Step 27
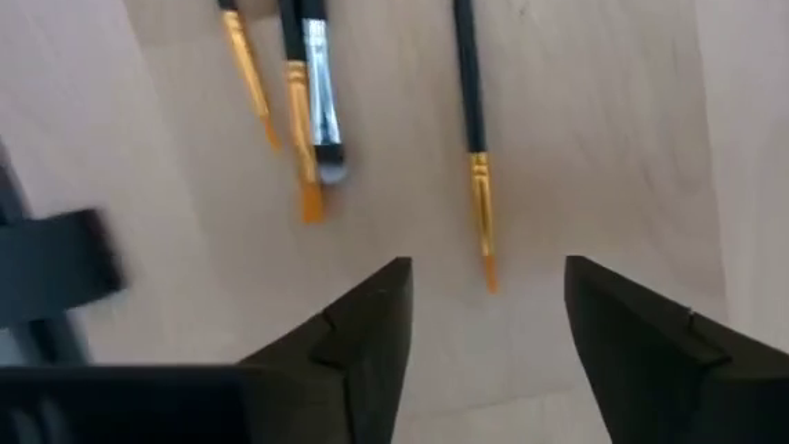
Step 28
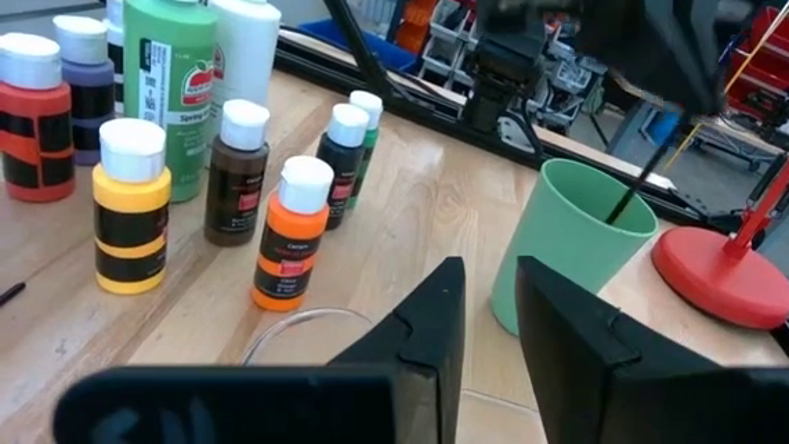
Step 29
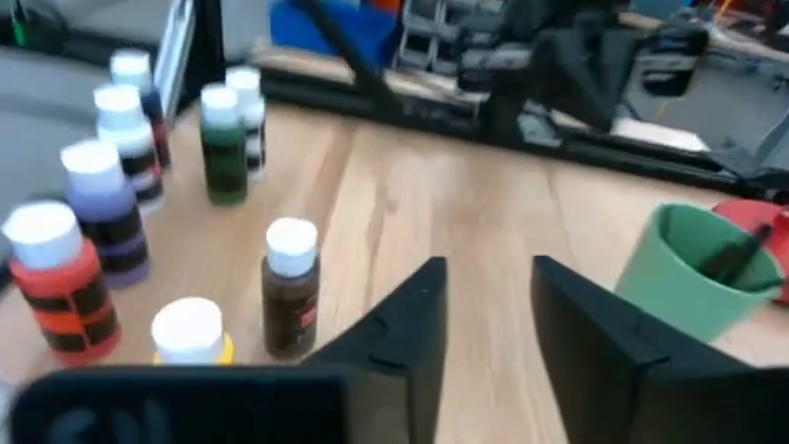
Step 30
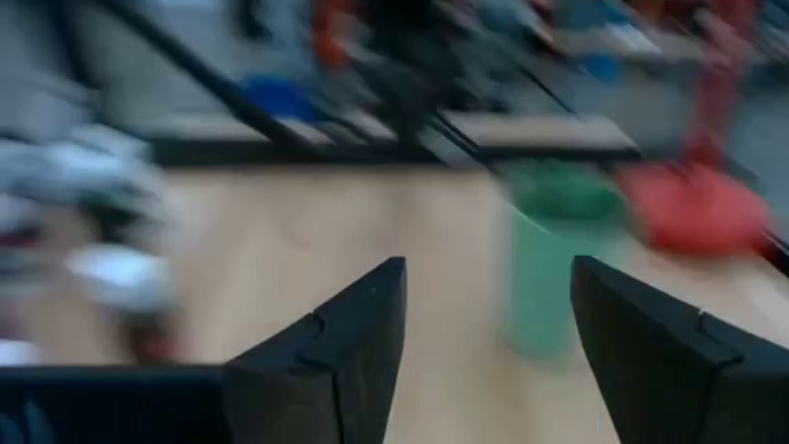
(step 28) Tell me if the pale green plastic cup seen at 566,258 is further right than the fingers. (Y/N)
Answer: Y
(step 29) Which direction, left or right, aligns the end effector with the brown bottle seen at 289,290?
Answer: Left
